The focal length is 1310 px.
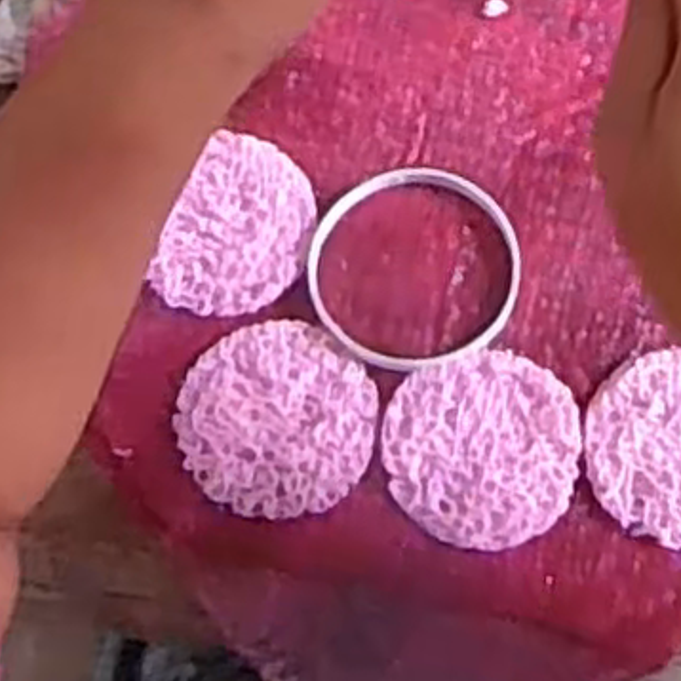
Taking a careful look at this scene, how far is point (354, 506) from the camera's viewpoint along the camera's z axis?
53.3cm

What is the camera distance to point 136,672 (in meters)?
0.65

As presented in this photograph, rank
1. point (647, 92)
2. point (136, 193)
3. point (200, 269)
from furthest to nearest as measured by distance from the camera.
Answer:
point (200, 269), point (136, 193), point (647, 92)

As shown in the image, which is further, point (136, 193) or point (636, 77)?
point (136, 193)

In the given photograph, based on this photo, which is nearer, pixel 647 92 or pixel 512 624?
pixel 647 92

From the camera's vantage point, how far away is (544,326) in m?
0.55

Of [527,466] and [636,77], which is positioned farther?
[527,466]

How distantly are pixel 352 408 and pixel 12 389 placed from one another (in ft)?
0.58

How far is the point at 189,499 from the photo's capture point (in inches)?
21.21

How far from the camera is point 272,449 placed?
539mm

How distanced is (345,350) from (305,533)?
7.7 cm

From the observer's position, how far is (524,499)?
0.53 meters

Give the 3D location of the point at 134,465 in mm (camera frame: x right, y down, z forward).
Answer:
(-84, 50, 543)

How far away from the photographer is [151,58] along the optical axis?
14.18 inches

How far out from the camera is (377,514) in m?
0.53

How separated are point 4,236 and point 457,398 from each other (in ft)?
0.71

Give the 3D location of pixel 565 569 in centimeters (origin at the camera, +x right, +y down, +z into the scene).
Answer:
(8.9, 9.1, 52.0)

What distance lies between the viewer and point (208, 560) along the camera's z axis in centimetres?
53.1

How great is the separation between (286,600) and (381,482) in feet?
0.20

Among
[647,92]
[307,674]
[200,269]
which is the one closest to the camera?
[647,92]

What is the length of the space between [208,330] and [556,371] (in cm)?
14.8

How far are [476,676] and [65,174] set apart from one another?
0.835 feet

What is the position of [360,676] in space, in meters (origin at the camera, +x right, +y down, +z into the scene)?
(0.008, 0.129, 0.512)
